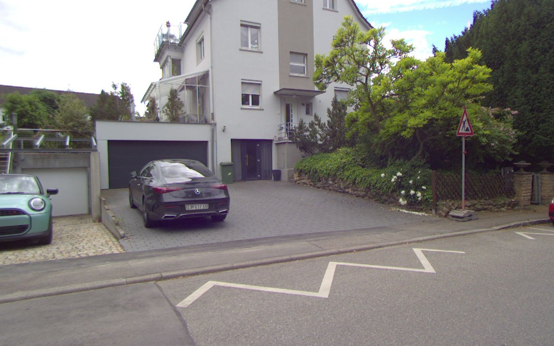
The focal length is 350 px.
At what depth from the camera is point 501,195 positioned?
1176 cm

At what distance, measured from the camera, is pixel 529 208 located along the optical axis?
11291mm

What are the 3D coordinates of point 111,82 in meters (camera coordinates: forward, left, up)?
(16.21, 7.70, 4.07)

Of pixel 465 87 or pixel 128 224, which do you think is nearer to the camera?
pixel 128 224

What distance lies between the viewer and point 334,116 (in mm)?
16798

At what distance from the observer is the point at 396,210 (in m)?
10.3

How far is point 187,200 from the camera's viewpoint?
283 inches

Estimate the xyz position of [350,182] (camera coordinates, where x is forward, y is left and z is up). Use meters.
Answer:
(13.39, -2.78, -0.32)

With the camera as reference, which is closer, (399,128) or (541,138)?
(399,128)

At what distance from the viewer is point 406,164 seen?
1109 centimetres

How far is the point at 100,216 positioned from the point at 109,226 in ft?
10.3

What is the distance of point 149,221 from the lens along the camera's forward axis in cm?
769

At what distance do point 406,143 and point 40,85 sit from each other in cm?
4135

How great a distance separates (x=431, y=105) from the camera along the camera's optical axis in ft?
33.0

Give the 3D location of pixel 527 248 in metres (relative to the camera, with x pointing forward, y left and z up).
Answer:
(6.27, -4.43, -1.29)

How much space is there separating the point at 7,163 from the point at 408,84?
635 inches

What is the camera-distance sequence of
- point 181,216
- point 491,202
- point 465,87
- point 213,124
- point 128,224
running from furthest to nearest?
point 213,124 > point 491,202 > point 465,87 > point 181,216 > point 128,224

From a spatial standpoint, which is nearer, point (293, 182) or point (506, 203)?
point (506, 203)

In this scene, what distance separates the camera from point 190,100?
71.4 ft

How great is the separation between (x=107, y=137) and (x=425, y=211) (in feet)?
43.4

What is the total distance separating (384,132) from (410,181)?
2.23m

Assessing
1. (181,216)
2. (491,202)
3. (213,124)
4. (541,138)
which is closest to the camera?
(181,216)

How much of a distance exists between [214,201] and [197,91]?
1451 centimetres
